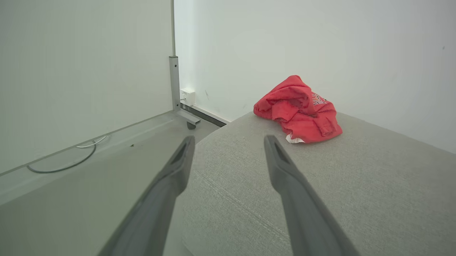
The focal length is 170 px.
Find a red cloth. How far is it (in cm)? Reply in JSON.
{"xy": [292, 106], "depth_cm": 38.2}
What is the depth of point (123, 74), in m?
0.736
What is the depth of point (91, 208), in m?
0.542
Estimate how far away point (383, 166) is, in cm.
31.2
